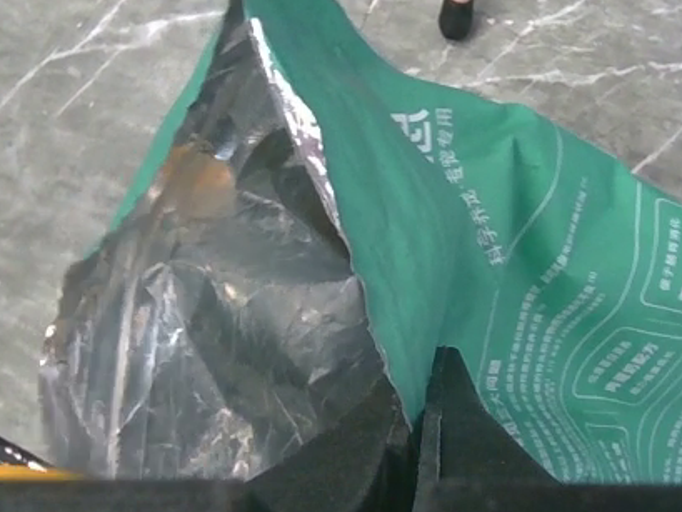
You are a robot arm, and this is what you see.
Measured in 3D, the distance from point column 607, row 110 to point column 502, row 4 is 9 centimetres.
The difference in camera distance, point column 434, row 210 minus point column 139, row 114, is -32 centimetres.
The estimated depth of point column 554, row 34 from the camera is 42 centimetres.
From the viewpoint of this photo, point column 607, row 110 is 42 centimetres away.
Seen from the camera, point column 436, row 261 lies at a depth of 13 centimetres.
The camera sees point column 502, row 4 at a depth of 43 centimetres.
